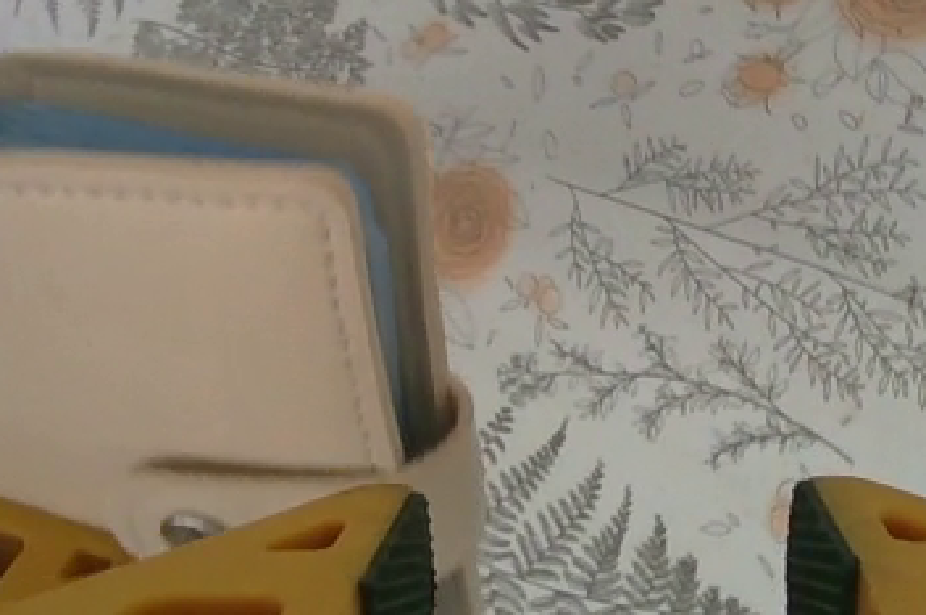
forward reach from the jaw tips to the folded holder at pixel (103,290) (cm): 3.0
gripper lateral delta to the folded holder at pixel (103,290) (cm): left by 5.8
